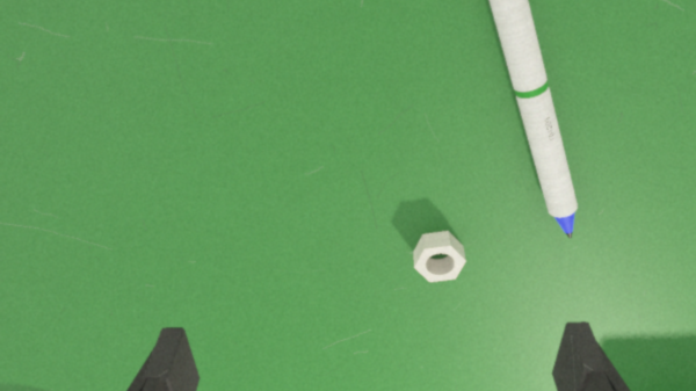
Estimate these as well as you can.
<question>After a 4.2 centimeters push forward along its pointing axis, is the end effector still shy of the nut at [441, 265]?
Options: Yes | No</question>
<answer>Yes</answer>
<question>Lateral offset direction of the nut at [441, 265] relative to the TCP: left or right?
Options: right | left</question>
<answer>right</answer>
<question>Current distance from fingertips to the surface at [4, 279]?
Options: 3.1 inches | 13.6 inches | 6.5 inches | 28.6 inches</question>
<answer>6.5 inches</answer>
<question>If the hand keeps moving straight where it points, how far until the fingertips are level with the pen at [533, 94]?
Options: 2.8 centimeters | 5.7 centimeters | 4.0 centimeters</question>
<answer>5.7 centimeters</answer>
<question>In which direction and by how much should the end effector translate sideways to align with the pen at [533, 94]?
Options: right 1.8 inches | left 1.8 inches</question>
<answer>right 1.8 inches</answer>
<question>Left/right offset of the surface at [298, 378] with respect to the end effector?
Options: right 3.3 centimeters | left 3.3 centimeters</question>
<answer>left 3.3 centimeters</answer>
